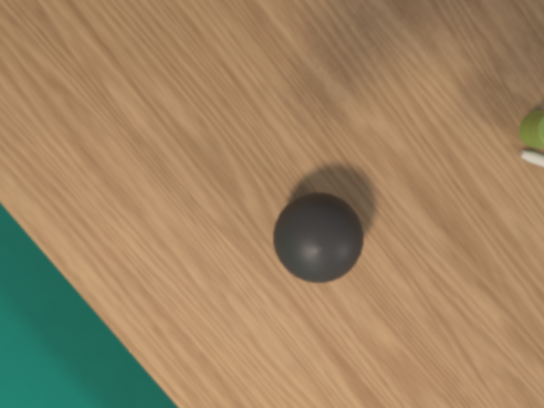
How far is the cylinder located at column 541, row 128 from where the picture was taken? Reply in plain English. Seen from the camera, the cylinder located at column 541, row 128 lies at a depth of 295 mm.
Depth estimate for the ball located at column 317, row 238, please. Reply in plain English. The range from the camera to the ball located at column 317, row 238 is 283 mm.
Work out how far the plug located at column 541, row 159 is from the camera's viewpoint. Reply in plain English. The z-distance from the camera to the plug located at column 541, row 159 is 319 mm.
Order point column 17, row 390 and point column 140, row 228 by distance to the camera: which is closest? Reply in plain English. Depth-wise, of point column 17, row 390 and point column 140, row 228, the nearer is point column 140, row 228.
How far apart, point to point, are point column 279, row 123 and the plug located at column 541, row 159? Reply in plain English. The straight-line distance between point column 279, row 123 and the plug located at column 541, row 159 is 200 mm.
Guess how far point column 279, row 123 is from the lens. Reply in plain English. The distance between the lens and point column 279, row 123 is 338 mm.
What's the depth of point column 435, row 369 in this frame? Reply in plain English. Point column 435, row 369 sits 359 mm from the camera.
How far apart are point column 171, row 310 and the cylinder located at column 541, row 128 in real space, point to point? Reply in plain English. The direct distance between point column 171, row 310 and the cylinder located at column 541, row 128 works out to 318 mm.
